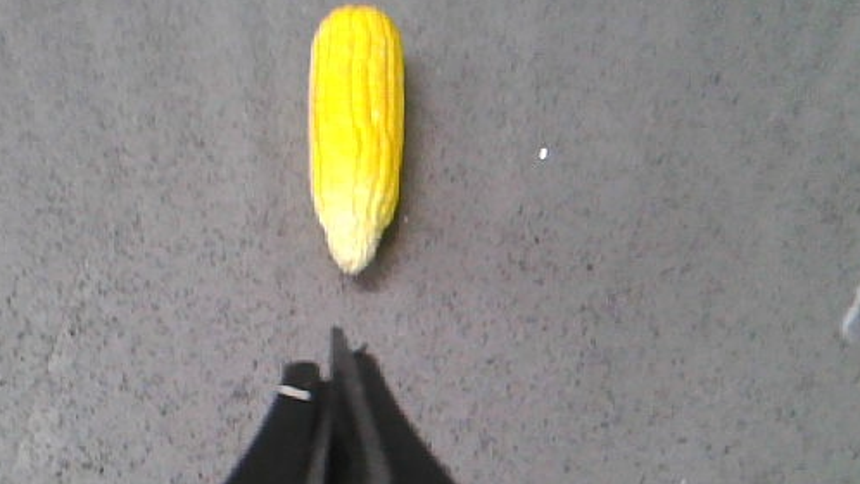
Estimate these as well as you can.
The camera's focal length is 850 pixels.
Find the true width of the corn. Answer in inches.
1.8 in
